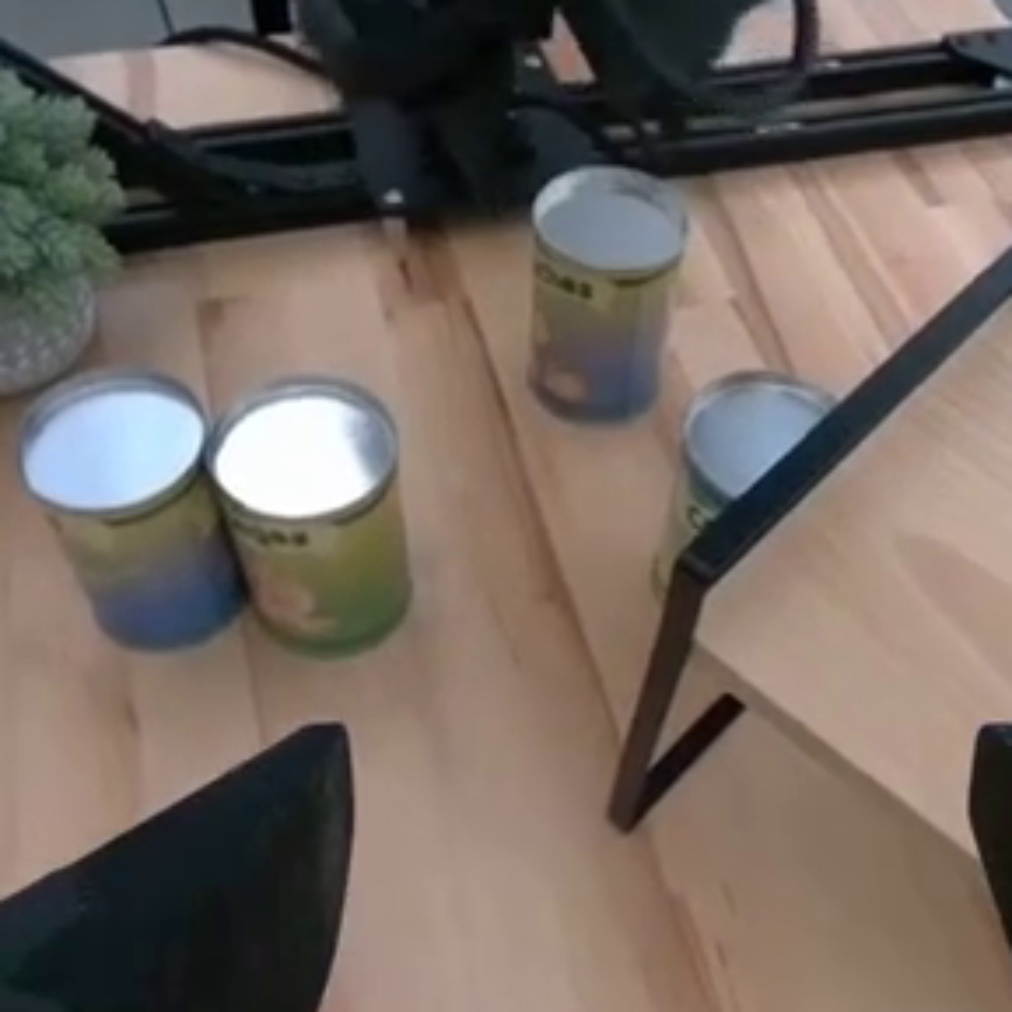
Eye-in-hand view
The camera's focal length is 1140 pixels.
Q: Actual length of the can at (117, 421), please. Tell me briefly.
A: About 11.2cm, I think.
Q: width of the can at (117, 421)? Tell me briefly.
A: Approximately 5.5cm.
Q: What distance separates the can at (117, 421) from the camera? Answer in a sentence.
A: It's about 41.2cm away.
